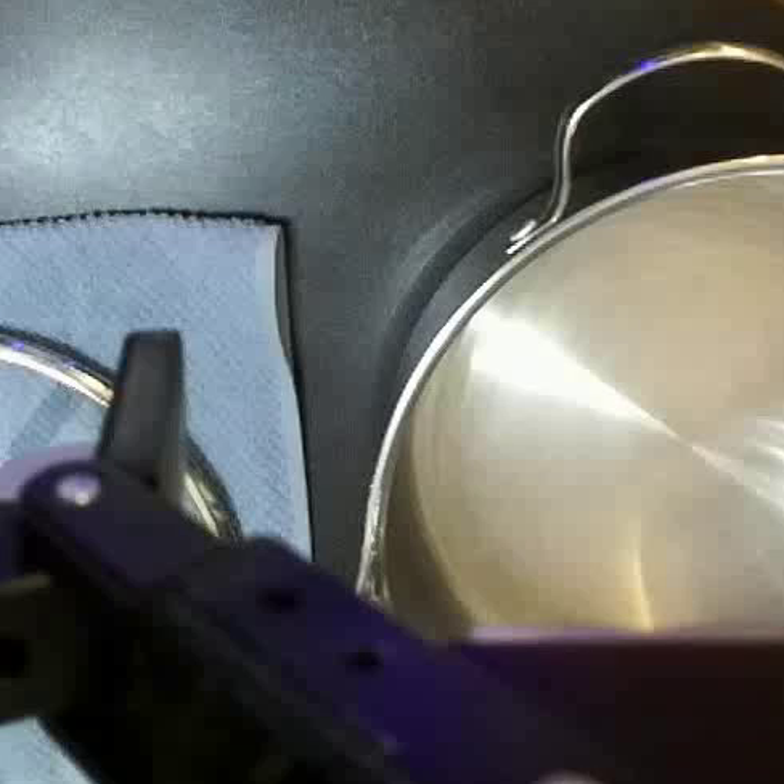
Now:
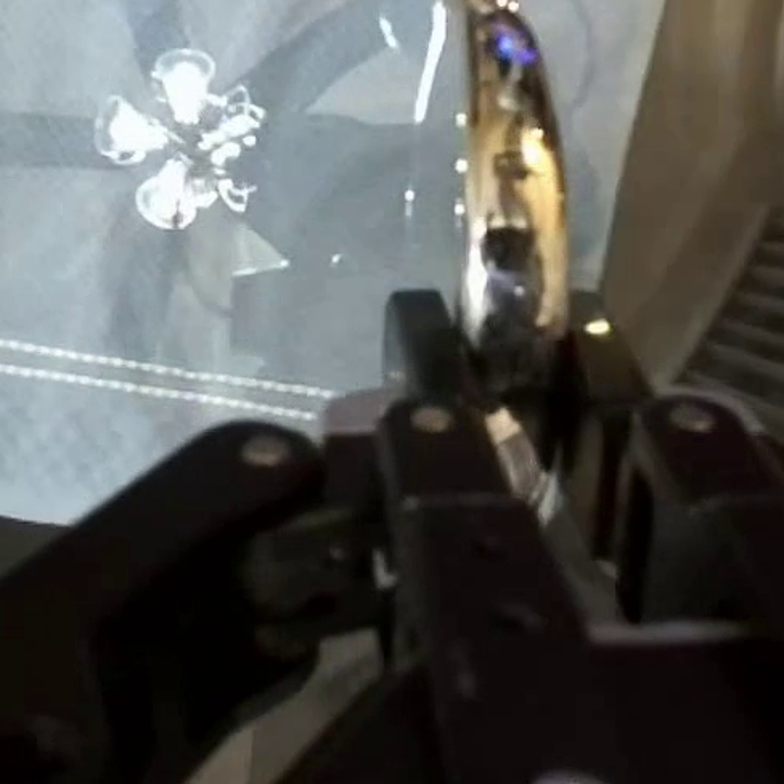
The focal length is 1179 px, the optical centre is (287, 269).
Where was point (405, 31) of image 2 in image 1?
hidden
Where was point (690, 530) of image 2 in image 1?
on the gripper
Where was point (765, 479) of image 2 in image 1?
on the gripper
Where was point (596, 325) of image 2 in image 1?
on the gripper
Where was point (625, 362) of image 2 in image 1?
on the gripper
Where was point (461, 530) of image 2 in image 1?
on the gripper
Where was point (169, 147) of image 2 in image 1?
out of view
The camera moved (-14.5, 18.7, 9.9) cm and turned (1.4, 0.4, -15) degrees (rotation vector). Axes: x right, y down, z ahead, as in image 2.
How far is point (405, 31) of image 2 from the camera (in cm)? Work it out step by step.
Same point in image 1: hidden, so can't triangulate
Depth by eye ≈ 38.6 cm
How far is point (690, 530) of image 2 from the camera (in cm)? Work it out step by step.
Same point in image 1: it moves with the camera, so can't triangulate
Depth by eye ≈ 11.1 cm
